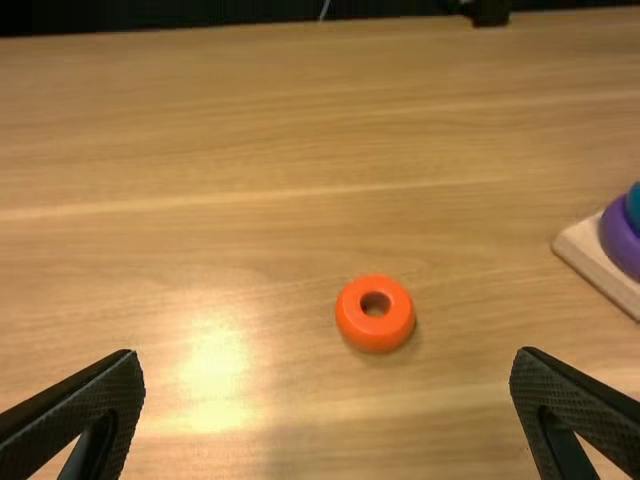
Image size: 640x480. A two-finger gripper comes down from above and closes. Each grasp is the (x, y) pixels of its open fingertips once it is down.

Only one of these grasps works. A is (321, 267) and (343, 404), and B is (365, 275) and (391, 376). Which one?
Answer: B

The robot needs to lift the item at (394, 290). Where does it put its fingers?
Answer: [[316, 312], [431, 332]]

